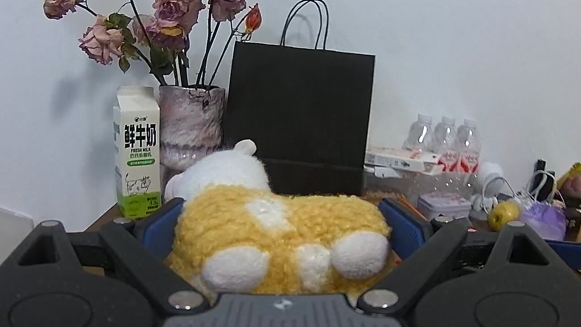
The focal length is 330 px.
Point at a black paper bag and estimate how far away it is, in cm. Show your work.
Location: (302, 104)
Edge pixels: (225, 114), (367, 128)
Apparent span = √((367 − 225)² + (128 − 114)²) = 143 px
True span ≈ 25.1 cm
Depth = focal length × true span / apparent span = 330 × 25.1 / 143 = 57.9 cm
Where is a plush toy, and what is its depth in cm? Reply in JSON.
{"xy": [242, 237], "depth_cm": 10.9}
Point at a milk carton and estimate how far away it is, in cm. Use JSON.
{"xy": [135, 112], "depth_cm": 52.2}
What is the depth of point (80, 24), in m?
0.65
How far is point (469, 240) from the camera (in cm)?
8.8
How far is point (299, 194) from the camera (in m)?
0.59
